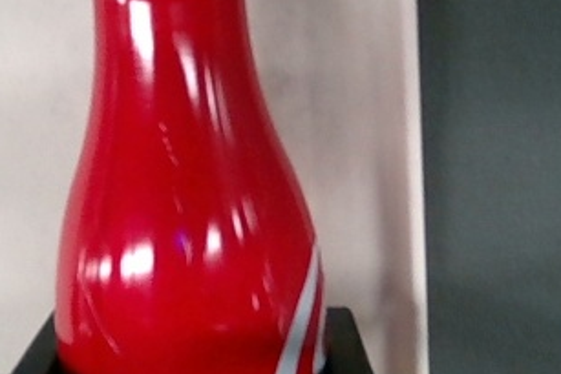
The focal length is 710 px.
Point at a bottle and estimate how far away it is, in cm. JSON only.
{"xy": [187, 276], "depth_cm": 11.7}
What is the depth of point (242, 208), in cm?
11.9
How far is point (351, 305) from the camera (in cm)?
18.0
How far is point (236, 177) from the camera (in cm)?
12.0
